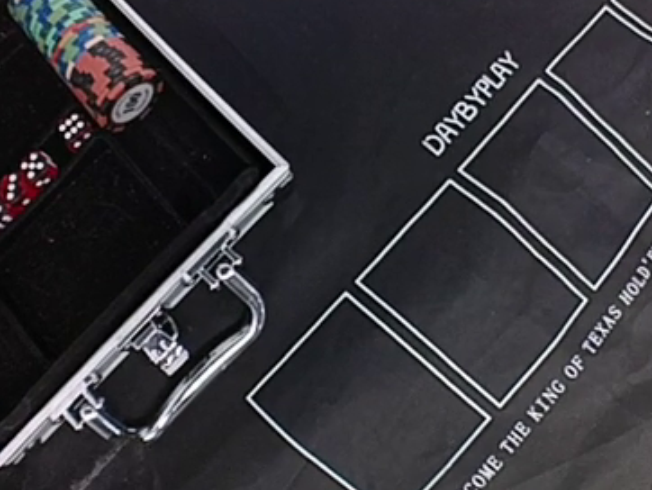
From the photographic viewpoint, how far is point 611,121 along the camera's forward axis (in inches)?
12.08

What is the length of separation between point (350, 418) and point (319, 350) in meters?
0.036

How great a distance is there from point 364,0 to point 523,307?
188 mm

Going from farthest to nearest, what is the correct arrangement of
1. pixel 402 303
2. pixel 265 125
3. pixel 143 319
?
pixel 265 125, pixel 402 303, pixel 143 319

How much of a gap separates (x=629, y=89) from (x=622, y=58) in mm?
20

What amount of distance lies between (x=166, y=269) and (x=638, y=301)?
23.2 cm

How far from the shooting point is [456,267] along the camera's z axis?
295mm

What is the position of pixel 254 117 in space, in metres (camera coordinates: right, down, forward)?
(-0.038, -0.065, 0.315)

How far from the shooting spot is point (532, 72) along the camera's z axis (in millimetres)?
313

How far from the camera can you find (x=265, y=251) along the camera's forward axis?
0.988 ft

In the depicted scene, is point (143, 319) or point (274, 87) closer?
point (143, 319)

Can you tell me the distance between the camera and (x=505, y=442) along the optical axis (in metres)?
0.279

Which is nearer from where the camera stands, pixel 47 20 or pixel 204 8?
pixel 47 20

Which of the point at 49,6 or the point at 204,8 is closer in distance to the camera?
the point at 49,6

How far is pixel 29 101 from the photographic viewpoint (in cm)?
31.3

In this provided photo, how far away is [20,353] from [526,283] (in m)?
0.258

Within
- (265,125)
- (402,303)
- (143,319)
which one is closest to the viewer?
(143,319)

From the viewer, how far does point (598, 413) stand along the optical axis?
279mm

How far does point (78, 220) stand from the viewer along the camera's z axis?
0.992 ft

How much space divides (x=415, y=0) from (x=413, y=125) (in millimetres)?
77

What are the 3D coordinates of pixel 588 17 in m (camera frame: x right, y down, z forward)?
(0.153, -0.133, 0.319)

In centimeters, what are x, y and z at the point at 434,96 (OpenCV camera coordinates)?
(5.7, -7.8, 31.3)

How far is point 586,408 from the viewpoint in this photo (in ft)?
0.917
